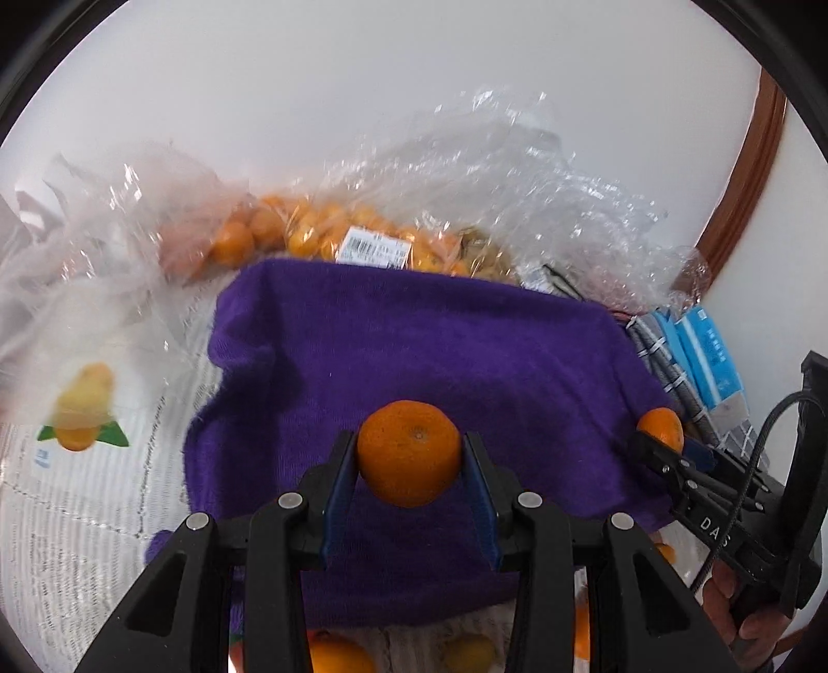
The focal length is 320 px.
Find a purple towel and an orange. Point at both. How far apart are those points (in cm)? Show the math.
Purple towel: at (314, 344), depth: about 20.0 cm
Orange: at (407, 442), depth: about 10.5 cm
Difference across the image: about 7.1 cm
Depth difference = 20.0 - 10.5 = 9.5 cm
Straight-line distance = sqrt(difference across the image^2 + depth difference^2) = sqrt(7.1^2 + 9.5^2) = 11.9 cm
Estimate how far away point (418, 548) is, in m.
0.136
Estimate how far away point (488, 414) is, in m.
0.202
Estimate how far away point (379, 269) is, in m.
0.220
